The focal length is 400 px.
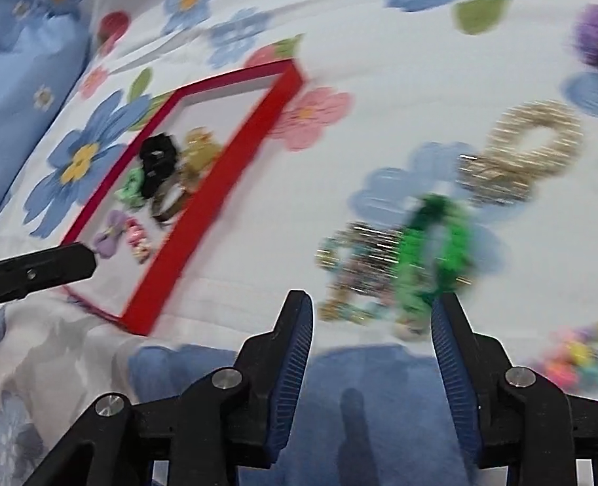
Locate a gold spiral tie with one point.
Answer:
[523, 155]

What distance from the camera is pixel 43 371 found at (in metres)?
0.275

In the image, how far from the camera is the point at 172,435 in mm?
70

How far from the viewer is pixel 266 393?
0.081 metres

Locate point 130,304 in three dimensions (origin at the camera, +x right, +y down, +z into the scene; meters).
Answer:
(-0.120, 0.045, 0.267)

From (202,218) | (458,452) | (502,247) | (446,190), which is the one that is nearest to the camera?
(458,452)

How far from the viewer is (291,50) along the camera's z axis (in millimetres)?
414

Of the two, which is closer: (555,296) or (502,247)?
(555,296)

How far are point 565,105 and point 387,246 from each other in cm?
15.8

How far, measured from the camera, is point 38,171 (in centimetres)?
62.7

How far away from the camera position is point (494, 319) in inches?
7.07

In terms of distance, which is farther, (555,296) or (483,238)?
(483,238)

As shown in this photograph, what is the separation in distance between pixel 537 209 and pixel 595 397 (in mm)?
112

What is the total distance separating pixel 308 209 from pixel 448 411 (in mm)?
172

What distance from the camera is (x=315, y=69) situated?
15.02 inches

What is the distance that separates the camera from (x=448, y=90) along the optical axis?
0.280 m

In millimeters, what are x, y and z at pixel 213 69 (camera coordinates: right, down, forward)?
(-129, -240, 526)

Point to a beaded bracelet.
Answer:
[359,273]

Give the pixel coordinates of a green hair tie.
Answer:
[435,260]

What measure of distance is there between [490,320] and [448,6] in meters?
0.317
